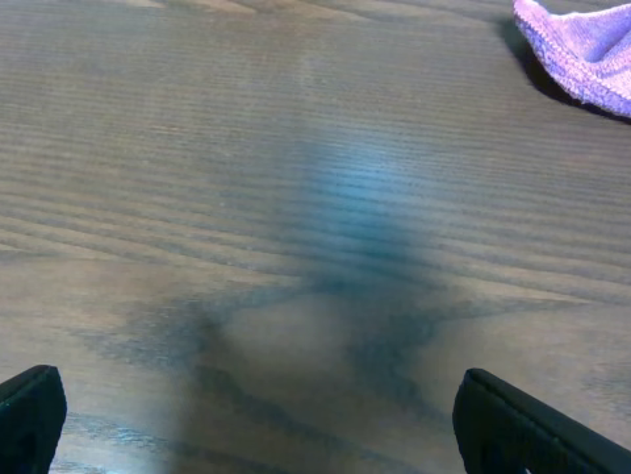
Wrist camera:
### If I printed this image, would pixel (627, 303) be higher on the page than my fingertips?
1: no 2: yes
2

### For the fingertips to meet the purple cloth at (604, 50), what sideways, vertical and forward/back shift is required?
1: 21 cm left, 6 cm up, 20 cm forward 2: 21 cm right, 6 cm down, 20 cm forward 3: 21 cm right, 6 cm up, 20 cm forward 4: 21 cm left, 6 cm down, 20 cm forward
3

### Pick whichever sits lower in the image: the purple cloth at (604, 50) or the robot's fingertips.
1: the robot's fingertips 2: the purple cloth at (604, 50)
1

